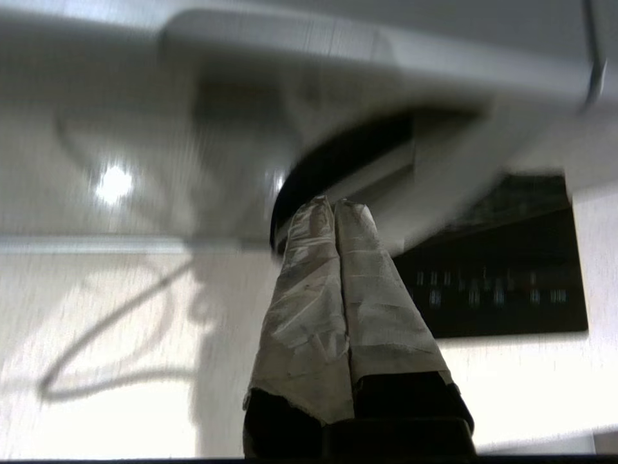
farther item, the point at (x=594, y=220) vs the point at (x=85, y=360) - the point at (x=594, y=220)
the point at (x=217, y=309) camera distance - 35.0 centimetres
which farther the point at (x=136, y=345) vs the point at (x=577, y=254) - the point at (x=577, y=254)
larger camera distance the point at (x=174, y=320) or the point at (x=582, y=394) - the point at (x=582, y=394)
